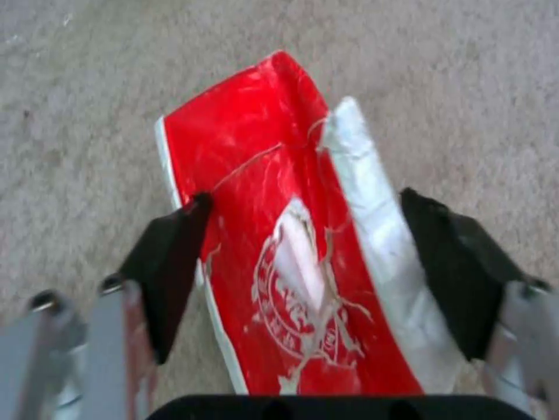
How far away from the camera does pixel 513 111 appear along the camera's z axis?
0.490ft

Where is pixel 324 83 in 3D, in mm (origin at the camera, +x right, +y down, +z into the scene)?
(24, -54, 159)

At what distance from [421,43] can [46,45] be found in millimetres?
227

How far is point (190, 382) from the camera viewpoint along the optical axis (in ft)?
0.407

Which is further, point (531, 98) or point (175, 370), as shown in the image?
point (531, 98)

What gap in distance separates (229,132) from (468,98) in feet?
0.422

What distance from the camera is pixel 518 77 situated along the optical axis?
154 mm

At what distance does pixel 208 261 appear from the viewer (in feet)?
0.411

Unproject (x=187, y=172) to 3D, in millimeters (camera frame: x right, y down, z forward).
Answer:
(-43, -14, 131)

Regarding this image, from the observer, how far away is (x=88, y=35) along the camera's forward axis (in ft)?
0.575

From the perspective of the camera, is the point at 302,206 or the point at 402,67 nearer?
the point at 302,206

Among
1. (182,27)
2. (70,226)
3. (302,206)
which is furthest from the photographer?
(182,27)

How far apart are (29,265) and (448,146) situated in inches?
8.53

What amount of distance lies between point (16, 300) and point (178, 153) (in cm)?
9.6

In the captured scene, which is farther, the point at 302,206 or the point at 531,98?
the point at 531,98

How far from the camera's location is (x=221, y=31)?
0.562 feet

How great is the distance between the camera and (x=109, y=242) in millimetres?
141

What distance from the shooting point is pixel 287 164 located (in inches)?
4.95

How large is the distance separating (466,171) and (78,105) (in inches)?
8.41

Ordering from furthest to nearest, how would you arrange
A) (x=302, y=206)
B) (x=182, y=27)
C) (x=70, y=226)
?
(x=182, y=27)
(x=70, y=226)
(x=302, y=206)

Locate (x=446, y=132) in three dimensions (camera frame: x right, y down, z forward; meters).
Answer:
(0.087, -0.031, 0.148)

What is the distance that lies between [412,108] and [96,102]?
0.178m

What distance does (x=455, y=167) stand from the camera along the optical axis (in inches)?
5.63
